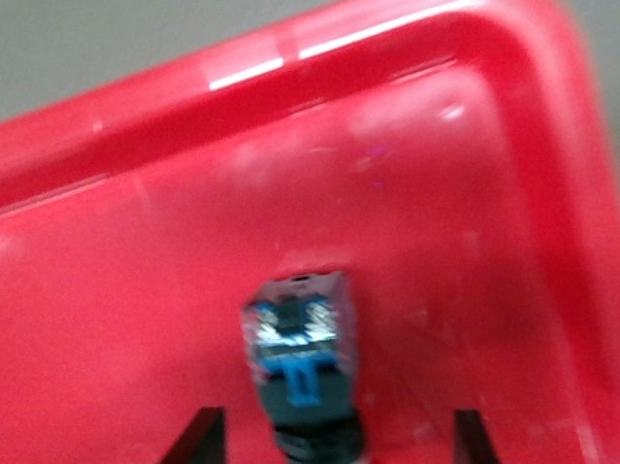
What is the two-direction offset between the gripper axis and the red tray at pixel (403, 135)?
To center the red tray on the tool axis, the gripper moves 2.1 centimeters right and 9.2 centimeters up.
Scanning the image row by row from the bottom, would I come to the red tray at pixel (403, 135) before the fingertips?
No.
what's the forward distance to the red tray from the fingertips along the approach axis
The remaining forward travel before the fingers are even with the red tray is 3.2 centimeters.
